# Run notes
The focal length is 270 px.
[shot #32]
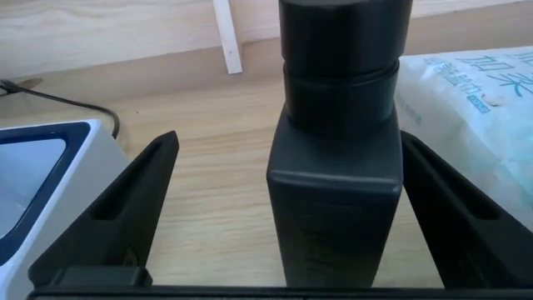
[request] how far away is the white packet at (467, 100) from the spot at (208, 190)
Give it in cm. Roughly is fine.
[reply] 17 cm
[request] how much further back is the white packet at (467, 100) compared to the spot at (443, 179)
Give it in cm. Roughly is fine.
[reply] 5 cm
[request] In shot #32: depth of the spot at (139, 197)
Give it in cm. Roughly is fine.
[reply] 8 cm
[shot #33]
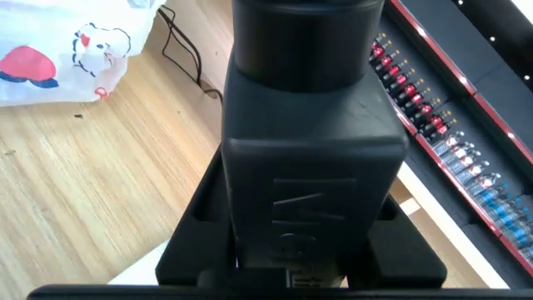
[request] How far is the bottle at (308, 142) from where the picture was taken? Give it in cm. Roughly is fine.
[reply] 5 cm
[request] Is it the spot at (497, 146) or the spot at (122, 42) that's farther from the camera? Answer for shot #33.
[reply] The spot at (497, 146)
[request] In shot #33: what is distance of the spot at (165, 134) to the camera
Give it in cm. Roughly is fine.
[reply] 31 cm
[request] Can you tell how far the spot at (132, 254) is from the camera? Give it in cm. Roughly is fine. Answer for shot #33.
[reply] 19 cm
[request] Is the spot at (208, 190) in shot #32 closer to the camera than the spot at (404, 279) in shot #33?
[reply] No
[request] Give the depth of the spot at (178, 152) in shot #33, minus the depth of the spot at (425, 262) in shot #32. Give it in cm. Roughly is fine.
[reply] 16 cm
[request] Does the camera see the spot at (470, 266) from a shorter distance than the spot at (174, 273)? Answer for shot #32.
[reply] Yes
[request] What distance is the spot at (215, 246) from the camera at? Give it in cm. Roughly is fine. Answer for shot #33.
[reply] 7 cm
